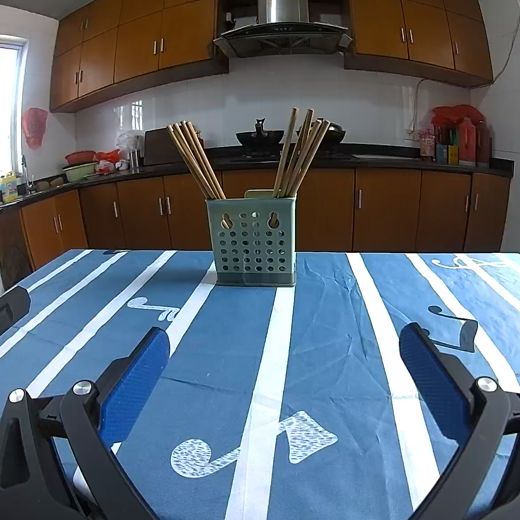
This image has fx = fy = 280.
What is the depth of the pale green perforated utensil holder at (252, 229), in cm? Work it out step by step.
True size: about 12.4 cm
Edges: (211, 238), (294, 238)
Size in pixels = 294 - 211 = 83 px
Distance from the camera = focal length * true size / size in pixels = 280 * 12.4 / 83 = 41.8 cm
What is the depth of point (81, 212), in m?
1.58
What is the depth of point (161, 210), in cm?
155.7
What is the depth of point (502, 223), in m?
1.47
